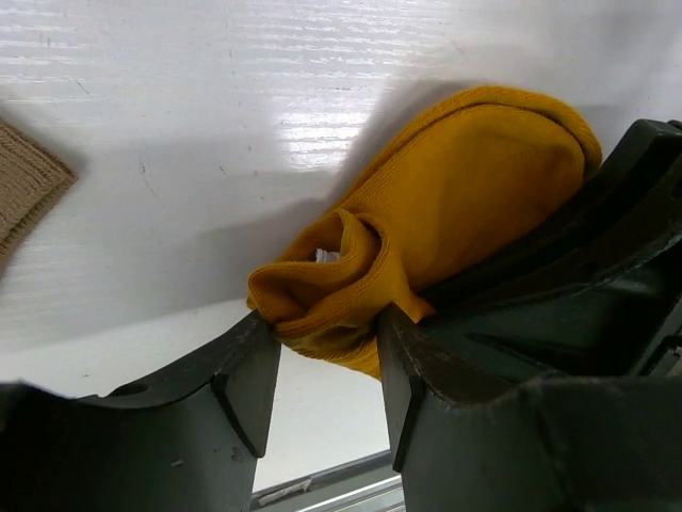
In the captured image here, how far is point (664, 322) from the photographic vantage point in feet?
0.41

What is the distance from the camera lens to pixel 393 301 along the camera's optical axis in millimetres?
143

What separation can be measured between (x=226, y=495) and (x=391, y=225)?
0.10 meters

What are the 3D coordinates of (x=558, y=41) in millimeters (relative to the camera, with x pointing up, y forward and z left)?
(80, 150, -78)

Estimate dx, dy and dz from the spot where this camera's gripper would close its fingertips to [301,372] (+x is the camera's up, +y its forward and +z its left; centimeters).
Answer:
(-3.5, 4.4, 1.4)

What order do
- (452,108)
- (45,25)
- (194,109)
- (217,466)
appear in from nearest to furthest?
(217,466) < (45,25) < (194,109) < (452,108)

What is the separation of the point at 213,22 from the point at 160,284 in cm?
8.3

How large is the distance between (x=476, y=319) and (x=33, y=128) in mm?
146

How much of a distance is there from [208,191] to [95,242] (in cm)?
3.7

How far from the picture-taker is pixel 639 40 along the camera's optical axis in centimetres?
16.4

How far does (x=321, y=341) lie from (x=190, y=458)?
0.08 m

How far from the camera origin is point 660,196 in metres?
0.12

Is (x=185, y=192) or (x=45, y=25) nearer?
(x=45, y=25)

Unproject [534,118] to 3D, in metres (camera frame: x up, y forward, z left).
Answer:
(0.051, 0.148, -0.068)

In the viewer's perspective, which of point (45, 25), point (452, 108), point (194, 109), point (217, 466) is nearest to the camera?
point (217, 466)

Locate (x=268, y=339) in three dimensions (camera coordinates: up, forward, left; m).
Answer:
(-0.022, 0.120, 0.022)

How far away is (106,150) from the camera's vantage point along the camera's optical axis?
0.376ft

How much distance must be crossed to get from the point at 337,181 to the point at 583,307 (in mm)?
93

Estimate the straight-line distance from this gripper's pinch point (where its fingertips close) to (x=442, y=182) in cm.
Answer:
6.2

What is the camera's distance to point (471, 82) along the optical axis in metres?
0.15

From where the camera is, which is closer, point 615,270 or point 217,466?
point 217,466

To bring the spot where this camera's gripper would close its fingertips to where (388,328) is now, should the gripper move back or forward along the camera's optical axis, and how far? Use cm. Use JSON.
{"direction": "back", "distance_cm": 3.4}

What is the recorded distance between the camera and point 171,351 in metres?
0.16

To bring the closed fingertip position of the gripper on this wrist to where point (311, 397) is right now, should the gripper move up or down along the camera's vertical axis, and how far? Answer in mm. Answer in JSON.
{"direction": "down", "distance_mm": 51}

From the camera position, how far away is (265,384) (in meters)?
0.12

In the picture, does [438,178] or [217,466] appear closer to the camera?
[217,466]

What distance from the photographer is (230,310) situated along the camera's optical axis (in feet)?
0.52
